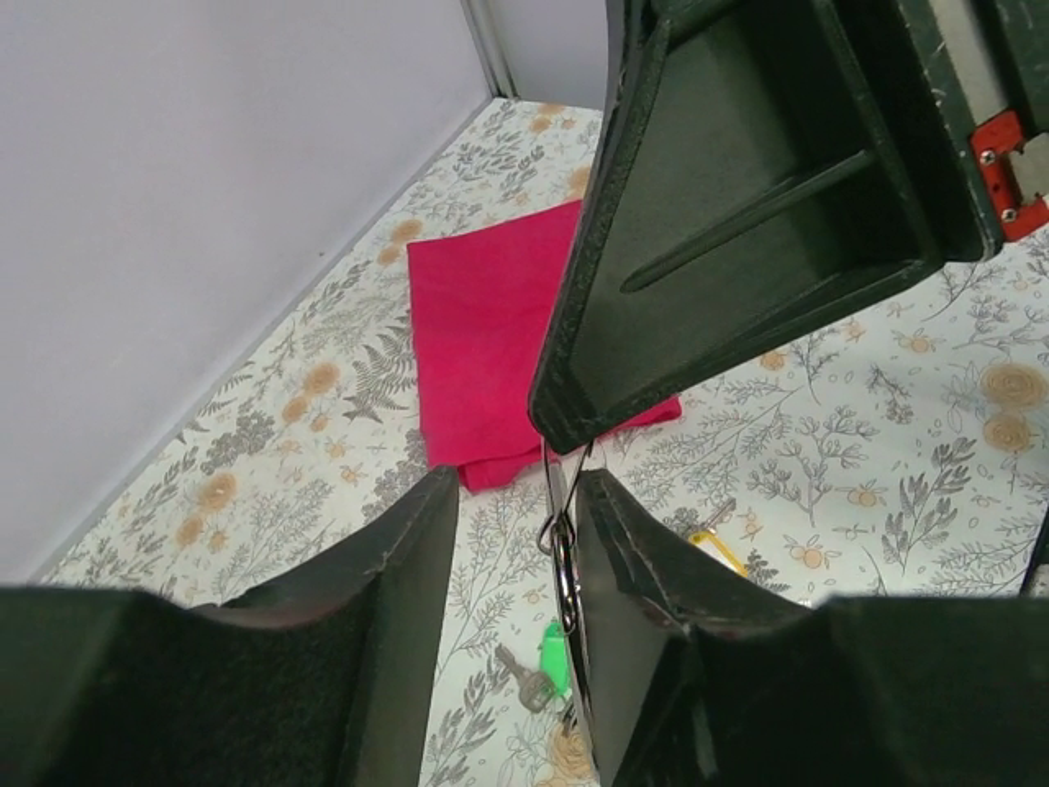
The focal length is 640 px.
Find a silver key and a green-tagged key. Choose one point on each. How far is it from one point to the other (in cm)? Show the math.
Silver key: pixel (536, 689), depth: about 42.1 cm
Green-tagged key: pixel (551, 651), depth: about 43.1 cm
Difference across the image: about 2.4 cm
Depth difference = 43.1 - 42.1 = 1.0 cm
Straight-line distance = sqrt(difference across the image^2 + depth difference^2) = sqrt(2.4^2 + 1.0^2) = 2.6 cm
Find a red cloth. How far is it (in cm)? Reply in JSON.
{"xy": [485, 286], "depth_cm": 62.9}
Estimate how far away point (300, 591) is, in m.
0.075
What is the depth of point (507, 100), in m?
0.853
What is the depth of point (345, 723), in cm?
6.3
